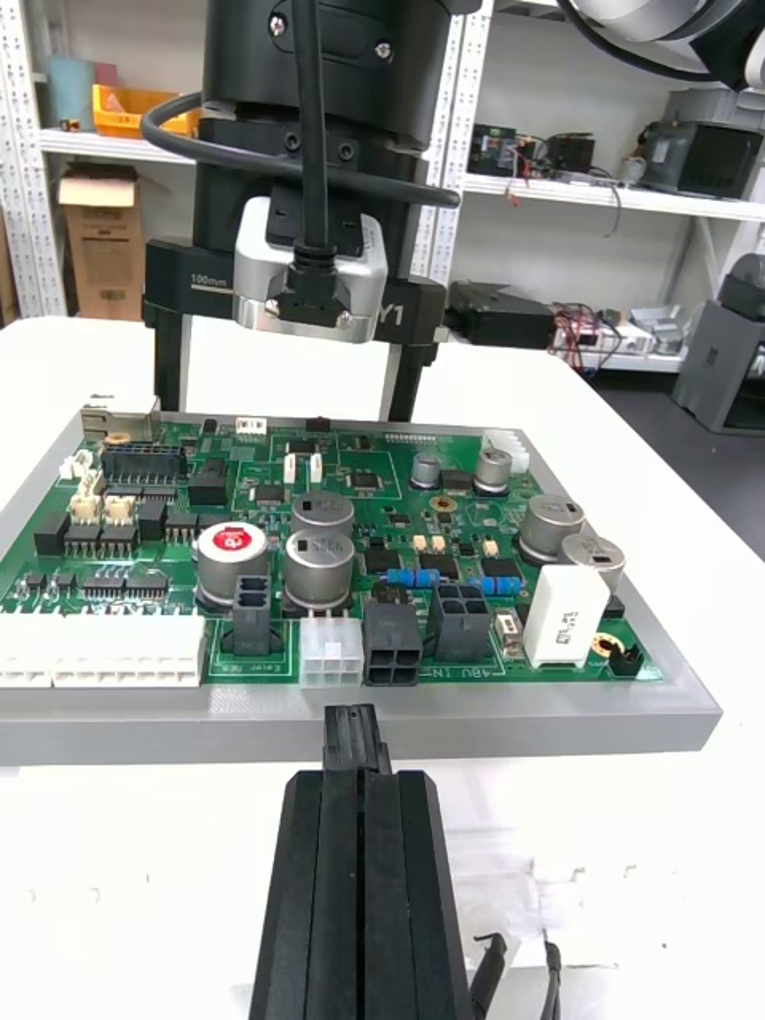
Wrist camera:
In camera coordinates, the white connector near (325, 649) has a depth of 0.146 metres.
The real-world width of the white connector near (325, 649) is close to 0.014 metres.
